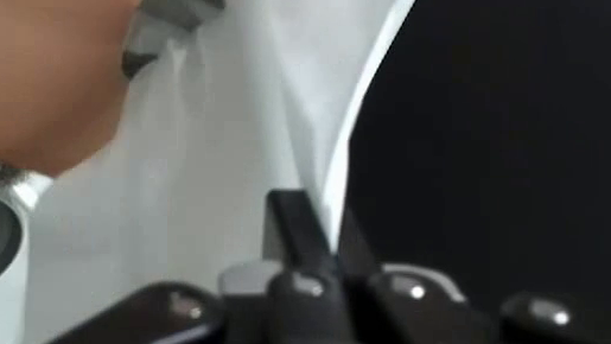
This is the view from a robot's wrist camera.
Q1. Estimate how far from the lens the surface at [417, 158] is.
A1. approx. 59.8 cm

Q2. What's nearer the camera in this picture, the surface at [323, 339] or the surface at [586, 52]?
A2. the surface at [323, 339]

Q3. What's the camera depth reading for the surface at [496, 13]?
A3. approx. 57.2 cm

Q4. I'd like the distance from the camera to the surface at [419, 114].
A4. approx. 59.2 cm

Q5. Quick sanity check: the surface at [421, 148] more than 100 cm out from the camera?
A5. no

